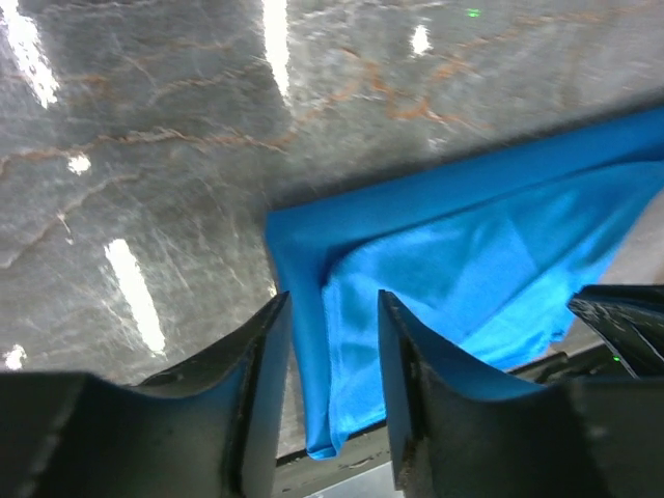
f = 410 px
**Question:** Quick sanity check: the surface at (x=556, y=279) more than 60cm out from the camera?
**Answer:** No

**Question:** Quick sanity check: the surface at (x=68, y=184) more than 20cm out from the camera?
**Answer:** No

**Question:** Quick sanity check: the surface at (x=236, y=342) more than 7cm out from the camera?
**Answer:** Yes

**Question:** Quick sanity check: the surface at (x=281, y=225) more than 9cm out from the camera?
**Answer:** Yes

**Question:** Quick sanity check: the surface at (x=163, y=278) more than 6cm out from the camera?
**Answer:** Yes

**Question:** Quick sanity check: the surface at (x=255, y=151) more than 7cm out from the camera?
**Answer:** Yes

